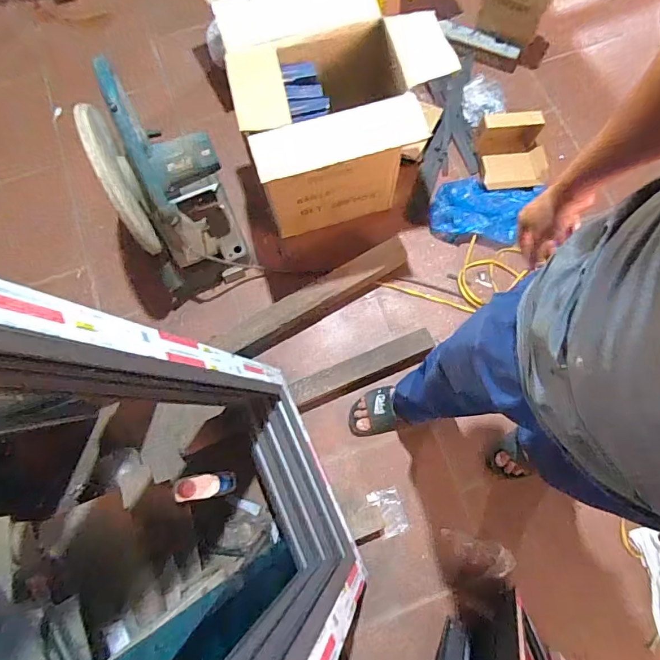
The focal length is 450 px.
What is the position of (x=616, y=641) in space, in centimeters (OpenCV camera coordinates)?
(69.9, 76.1, 109.3)

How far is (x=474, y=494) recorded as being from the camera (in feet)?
3.88

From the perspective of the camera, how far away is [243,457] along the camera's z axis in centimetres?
126.1

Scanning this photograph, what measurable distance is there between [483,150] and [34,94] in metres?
1.57

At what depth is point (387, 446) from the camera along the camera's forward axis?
124.0 centimetres

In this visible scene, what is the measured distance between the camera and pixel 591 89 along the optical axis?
5.186 feet

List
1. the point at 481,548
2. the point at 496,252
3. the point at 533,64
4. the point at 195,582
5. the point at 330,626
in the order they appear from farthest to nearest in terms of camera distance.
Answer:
the point at 533,64, the point at 496,252, the point at 481,548, the point at 195,582, the point at 330,626

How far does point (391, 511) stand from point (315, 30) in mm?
1275

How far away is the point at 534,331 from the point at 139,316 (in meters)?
1.18

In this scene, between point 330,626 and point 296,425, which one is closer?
point 330,626

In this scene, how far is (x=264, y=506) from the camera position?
47.62 inches

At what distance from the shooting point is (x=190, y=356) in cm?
72.4

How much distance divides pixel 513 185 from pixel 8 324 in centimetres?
140.8

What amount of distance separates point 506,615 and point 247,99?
141.5 centimetres

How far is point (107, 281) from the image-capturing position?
1.44 m

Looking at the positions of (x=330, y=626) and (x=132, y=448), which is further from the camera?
(x=132, y=448)

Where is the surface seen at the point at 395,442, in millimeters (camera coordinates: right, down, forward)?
(182, 309, 1244)

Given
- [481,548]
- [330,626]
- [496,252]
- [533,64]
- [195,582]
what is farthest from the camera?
[533,64]

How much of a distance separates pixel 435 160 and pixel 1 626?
148.4 cm

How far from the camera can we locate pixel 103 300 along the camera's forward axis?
1432 mm

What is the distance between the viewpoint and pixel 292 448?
1.15m

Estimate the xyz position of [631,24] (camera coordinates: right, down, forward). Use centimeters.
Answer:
(108.9, -110.1, 160.6)
